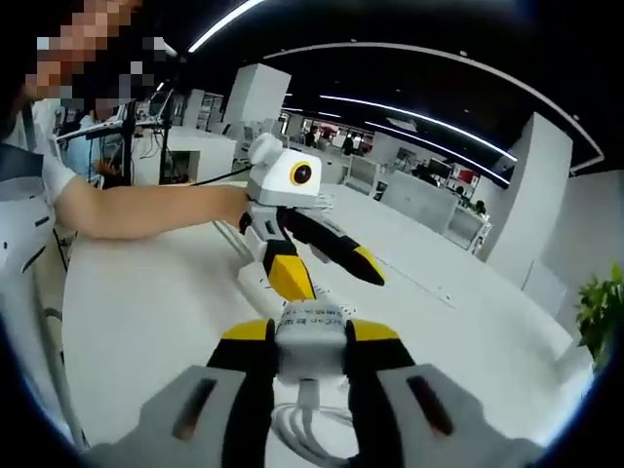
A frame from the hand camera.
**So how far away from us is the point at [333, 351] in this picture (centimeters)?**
8.2 cm

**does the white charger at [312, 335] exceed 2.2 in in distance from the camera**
yep

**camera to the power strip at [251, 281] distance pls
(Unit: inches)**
9.7 in

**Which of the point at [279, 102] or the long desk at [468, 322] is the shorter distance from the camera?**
the long desk at [468, 322]

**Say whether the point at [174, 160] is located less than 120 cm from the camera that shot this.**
nope

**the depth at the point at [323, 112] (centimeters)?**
478.9 cm

